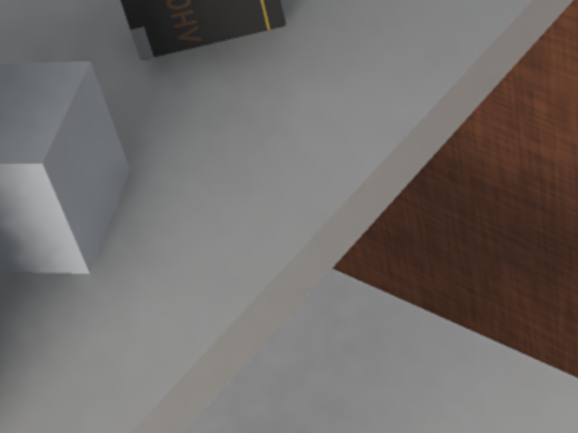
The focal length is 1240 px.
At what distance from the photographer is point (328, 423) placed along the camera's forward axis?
54.0 cm

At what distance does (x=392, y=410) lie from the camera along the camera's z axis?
0.54 meters

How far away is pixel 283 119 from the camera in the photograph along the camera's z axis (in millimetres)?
332

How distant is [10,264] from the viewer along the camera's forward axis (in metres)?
0.31

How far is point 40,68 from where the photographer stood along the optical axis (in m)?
0.30

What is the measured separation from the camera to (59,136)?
286 millimetres

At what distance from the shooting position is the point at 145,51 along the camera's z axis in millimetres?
360

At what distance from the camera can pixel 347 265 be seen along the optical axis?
95.6 centimetres

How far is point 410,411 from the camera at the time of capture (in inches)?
21.14
